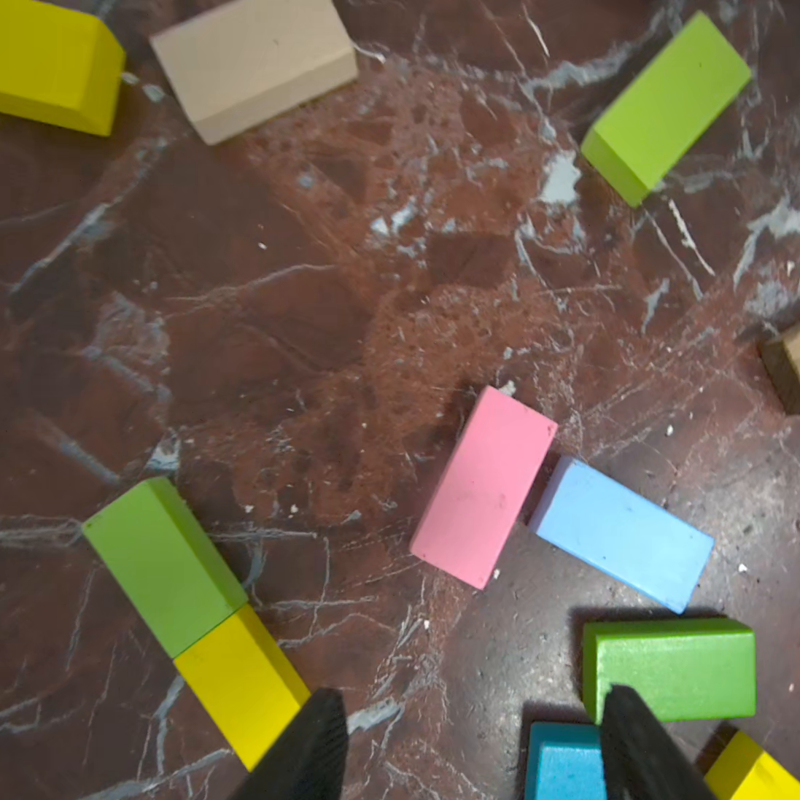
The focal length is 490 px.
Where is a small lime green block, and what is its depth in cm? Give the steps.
Position in the image: (683, 661)
Edge pixels: (583, 673), (755, 667)
Size in the image = √((755 − 583)² + (673 − 667)²) = 172 px
Actual size ≈ 6.3 cm
Depth = focal length × actual size ÷ size in the image = 490 × 6.3 ÷ 172 = 17.9 cm
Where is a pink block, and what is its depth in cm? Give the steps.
Position in the image: (503, 442)
Edge pixels: (444, 570), (523, 405)
Size in the image = √((523 − 444)² + (570 − 405)²) = 183 px
Actual size ≈ 5.9 cm
Depth = focal length × actual size ÷ size in the image = 490 × 5.9 ÷ 183 = 15.8 cm
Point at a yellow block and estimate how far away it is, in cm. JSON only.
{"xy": [27, 59], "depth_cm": 15.5}
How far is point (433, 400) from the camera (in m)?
0.18
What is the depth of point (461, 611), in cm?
18.2
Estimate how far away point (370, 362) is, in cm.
18.0
